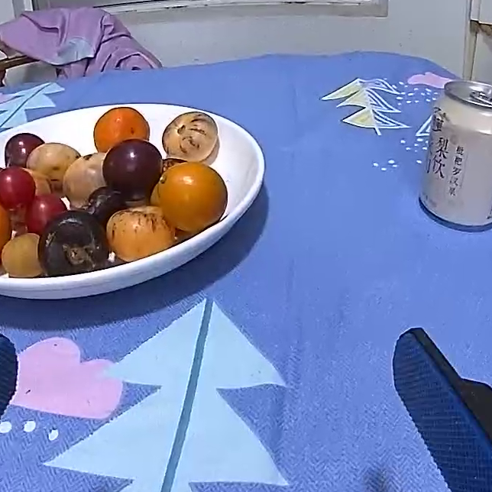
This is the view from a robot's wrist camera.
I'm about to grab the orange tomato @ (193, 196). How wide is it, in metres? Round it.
0.04 m.
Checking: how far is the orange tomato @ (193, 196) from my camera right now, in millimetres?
258 mm.
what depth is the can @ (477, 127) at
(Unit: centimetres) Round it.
26 cm.
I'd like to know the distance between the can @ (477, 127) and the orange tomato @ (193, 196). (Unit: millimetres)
183 mm.
